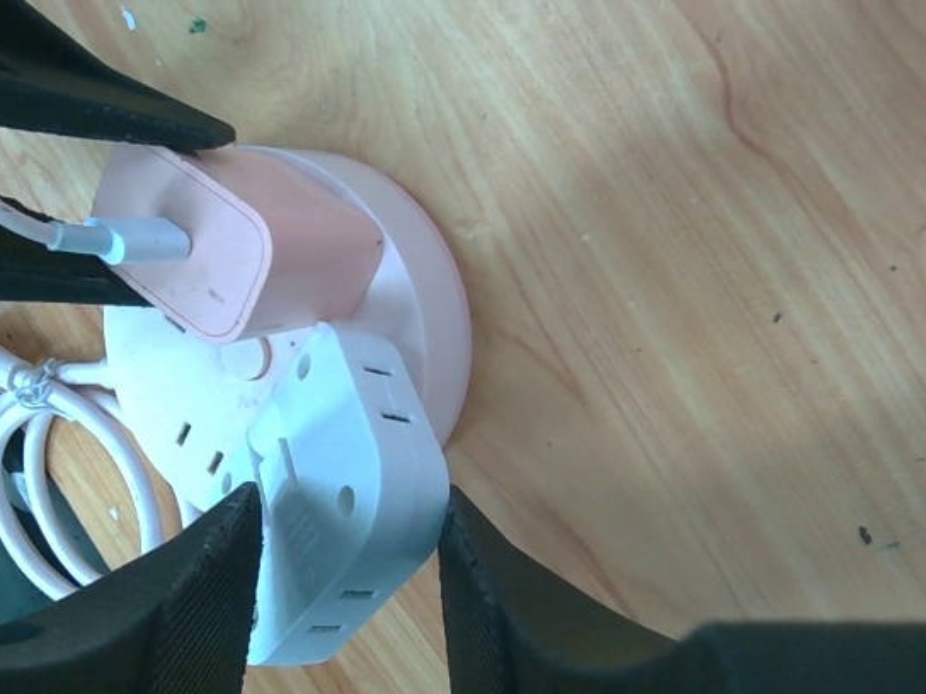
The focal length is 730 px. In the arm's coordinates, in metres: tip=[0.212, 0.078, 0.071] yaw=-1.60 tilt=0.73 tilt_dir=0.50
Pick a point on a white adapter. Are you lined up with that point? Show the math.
White adapter: at (339, 455)
Where the gripper would land if lowered straight down: (347, 500)
Gap right in the image: about 0.003 m
Gap up in the image: about 0.012 m
Image right, in the arm's axes = (cos(yaw), sin(yaw)) = (cos(-1.60), sin(-1.60)) = (-0.029, -1.000)
Image up, in the arm's axes = (-sin(yaw), cos(yaw)) = (1.000, -0.029)
Move = gap right * image right + gap up * image up = 0.003 * (-0.029, -1.000) + 0.012 * (1.000, -0.029) = (0.012, -0.003) m
Goal = tip + move = (0.212, 0.078) + (0.012, -0.003) = (0.224, 0.075) m
Distance to move = sqrt(0.012^2 + (-0.003)^2) = 0.012 m
Lined up (within 0.02 m)? 0.012 < 0.02, so yes
